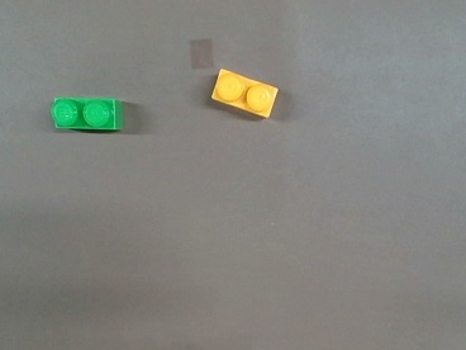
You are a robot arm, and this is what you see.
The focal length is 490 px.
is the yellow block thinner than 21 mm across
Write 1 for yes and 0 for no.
0
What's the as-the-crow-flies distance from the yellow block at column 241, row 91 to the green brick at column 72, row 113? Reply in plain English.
Just about 169 mm.
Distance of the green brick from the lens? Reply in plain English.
488 mm.
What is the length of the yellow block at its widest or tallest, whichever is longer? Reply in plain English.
61 mm.
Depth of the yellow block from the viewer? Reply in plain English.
Estimated at 491 mm.
